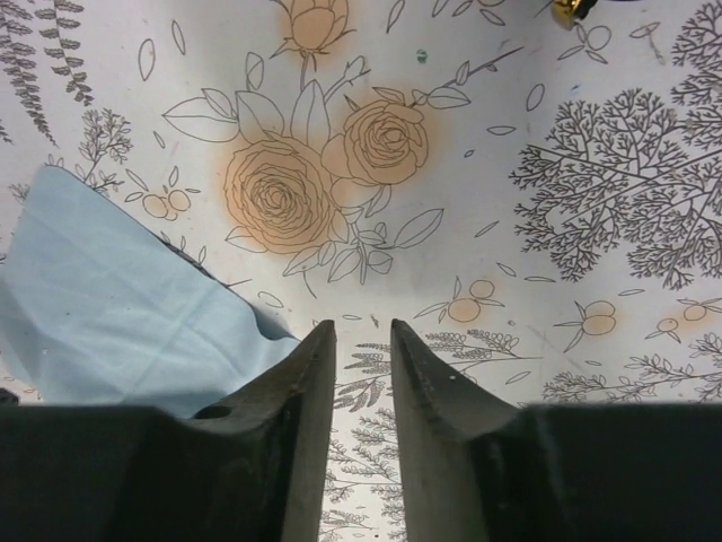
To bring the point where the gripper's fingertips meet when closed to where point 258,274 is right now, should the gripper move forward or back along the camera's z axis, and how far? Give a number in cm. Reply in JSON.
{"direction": "forward", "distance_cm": 2.0}

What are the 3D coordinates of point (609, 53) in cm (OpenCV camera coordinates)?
(6.5, -5.9, 11.6)

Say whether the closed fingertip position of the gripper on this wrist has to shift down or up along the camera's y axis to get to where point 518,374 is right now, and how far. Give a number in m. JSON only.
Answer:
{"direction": "down", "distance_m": 0.020}

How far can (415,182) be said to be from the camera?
14.2 cm

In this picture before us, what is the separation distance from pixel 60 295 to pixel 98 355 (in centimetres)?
3.4

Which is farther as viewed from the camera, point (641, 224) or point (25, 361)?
point (25, 361)

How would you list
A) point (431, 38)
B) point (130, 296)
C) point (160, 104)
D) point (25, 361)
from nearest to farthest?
point (431, 38) < point (160, 104) < point (130, 296) < point (25, 361)

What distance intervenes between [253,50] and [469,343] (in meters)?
0.125

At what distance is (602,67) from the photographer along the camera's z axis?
4.63 inches

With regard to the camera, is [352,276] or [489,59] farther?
[352,276]

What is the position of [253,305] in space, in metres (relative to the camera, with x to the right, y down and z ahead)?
(-0.045, 0.012, 0.178)

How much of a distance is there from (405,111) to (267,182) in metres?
0.052

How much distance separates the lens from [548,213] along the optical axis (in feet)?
0.460

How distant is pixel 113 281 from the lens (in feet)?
0.599

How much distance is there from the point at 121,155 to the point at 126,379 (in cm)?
11.5

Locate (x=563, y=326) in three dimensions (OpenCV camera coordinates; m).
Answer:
(0.072, 0.019, 0.160)

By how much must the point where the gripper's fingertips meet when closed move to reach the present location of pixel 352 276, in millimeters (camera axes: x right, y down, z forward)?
(-3, -19, 14)

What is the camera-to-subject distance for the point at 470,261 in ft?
0.502

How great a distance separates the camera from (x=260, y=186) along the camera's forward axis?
151 mm

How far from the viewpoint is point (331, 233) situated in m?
0.156

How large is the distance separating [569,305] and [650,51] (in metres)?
0.081

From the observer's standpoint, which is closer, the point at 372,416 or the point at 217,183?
the point at 217,183

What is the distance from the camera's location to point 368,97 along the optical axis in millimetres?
131

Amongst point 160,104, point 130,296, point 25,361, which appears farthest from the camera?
point 25,361

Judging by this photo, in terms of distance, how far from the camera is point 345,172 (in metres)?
0.144

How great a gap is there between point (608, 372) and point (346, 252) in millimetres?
110

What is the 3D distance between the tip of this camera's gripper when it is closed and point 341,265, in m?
0.027
